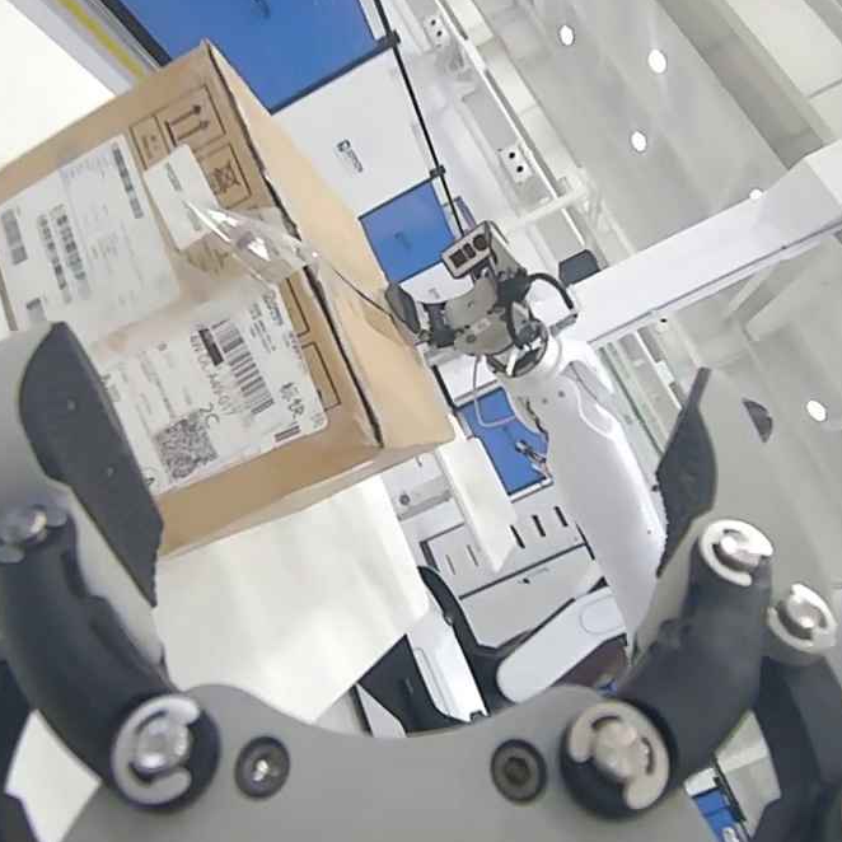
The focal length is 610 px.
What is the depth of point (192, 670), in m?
0.336
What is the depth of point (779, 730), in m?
0.077
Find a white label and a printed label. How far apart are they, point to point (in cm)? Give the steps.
White label: at (211, 398), depth: about 29.3 cm
Printed label: at (82, 255), depth: about 32.0 cm
Difference across the image: about 10.8 cm
Depth difference = 32.0 - 29.3 = 2.7 cm
Straight-line distance = sqrt(difference across the image^2 + depth difference^2) = sqrt(10.8^2 + 2.7^2) = 11.1 cm
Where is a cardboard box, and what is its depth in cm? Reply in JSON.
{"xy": [262, 408], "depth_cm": 28.7}
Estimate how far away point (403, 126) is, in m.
3.816
